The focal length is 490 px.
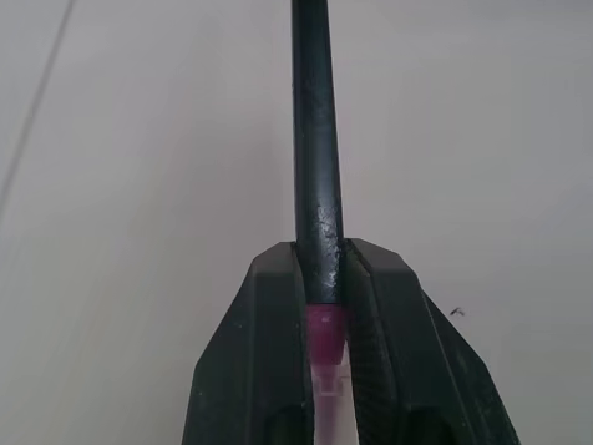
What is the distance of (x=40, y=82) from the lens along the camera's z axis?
8.47 inches

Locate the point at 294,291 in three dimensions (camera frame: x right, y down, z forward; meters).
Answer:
(0.000, 0.010, 0.073)

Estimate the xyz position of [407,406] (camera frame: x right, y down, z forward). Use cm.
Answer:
(1.3, 2.2, 6.0)

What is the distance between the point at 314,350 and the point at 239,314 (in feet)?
0.084

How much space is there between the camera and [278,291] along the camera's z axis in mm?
73

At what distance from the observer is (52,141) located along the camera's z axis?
199 mm

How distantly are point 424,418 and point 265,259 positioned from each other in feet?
0.122

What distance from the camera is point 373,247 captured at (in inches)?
3.51

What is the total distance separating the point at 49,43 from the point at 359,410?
22.6cm

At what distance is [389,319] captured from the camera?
2.71 inches

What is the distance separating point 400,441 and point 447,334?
0.016 meters

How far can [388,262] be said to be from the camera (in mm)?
81

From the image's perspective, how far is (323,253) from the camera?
9.3 cm

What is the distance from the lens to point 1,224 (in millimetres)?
184

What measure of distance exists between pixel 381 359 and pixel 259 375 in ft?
0.054

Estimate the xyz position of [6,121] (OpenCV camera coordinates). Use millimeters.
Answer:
(-128, -45, 209)

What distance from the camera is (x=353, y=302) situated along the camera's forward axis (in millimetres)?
85
